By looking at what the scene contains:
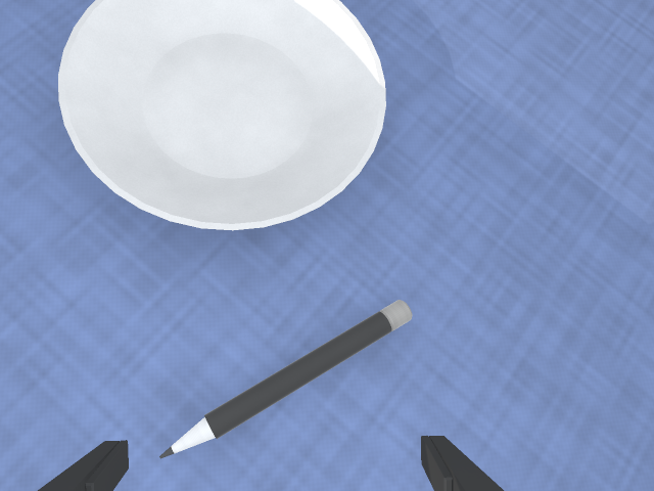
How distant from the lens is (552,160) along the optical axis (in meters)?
0.287

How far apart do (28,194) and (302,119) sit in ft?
0.455

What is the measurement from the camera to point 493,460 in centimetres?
22.8

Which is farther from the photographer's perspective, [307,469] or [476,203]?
[476,203]

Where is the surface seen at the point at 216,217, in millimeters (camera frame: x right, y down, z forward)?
(-49, -12, 219)

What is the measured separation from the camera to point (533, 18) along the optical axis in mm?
319

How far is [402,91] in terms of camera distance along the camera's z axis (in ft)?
0.932

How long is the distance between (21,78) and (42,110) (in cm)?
2.2

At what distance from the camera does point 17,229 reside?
0.223 m

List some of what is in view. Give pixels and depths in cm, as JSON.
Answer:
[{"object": "plate", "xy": [223, 105], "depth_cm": 25.7}, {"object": "pen", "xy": [293, 376], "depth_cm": 21.3}]

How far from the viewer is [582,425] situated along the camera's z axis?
0.241 metres

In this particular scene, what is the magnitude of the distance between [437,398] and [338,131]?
0.449 ft

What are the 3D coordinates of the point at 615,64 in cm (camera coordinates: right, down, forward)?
(17.7, -11.1, 31.8)

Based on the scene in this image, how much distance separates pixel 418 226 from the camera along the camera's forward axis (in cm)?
25.9

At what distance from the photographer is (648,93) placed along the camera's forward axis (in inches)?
12.40

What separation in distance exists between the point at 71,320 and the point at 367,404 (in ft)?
0.447

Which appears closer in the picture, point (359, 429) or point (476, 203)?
point (359, 429)
